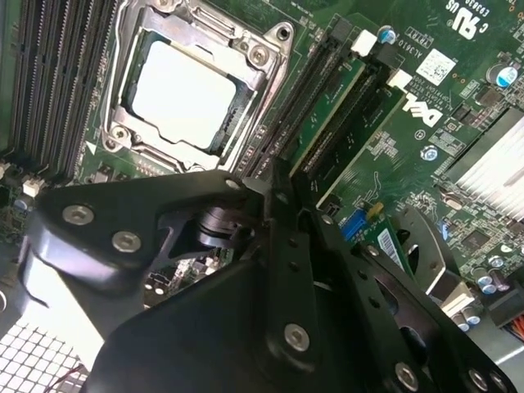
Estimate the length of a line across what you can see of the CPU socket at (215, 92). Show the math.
True size ≈ 7.2 cm
Edges: (122, 70), (269, 105)
Size in the image = √((269 − 122)² + (105 − 70)²) = 151 px
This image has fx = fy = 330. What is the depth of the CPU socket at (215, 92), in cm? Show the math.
Distance = focal length × true size ÷ size in the image = 330 × 7.2 ÷ 151 = 15.7 cm
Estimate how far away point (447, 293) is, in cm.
12.3
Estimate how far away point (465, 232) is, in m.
0.187
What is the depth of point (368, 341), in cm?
7.2
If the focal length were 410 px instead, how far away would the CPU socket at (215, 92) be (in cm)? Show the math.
Distance = focal length × true size ÷ size in the image = 410 × 7.2 ÷ 151 = 19.5 cm
